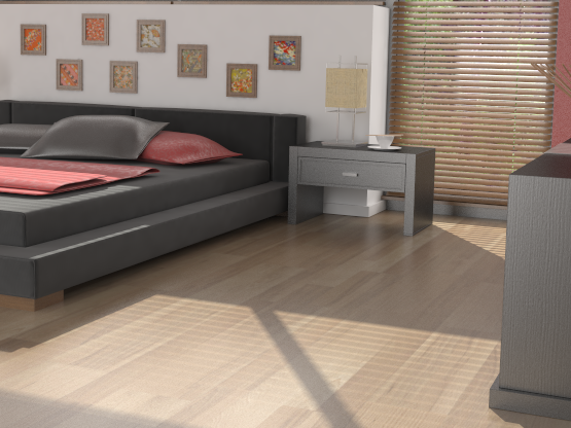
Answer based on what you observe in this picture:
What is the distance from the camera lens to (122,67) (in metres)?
5.73

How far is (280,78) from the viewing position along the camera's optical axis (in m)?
5.32

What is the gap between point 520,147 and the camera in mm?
5094

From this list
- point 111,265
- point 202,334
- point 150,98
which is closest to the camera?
point 202,334

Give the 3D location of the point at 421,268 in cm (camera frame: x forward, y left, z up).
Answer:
(395, -59, -23)

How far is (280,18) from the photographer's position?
5.26 meters

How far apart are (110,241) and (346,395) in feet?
4.63

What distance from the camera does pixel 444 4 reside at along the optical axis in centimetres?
514

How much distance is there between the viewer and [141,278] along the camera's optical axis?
3.68 meters

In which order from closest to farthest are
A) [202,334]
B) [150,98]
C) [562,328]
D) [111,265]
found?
[562,328] < [202,334] < [111,265] < [150,98]

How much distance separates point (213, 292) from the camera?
137 inches

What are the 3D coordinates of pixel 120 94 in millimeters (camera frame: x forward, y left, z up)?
(5772, 1039, 759)

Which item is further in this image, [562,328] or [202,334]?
[202,334]

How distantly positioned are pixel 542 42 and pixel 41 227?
2964mm

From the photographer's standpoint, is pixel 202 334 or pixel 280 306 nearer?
pixel 202 334

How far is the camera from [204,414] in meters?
2.31

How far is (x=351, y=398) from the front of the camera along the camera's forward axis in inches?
95.3

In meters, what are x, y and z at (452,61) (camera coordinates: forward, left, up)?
(5.16, -0.96, 0.88)

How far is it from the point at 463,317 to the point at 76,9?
3.67m

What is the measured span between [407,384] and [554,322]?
46 centimetres

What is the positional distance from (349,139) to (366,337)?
240cm

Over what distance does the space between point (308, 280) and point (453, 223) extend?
5.29ft

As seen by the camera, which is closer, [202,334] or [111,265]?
[202,334]
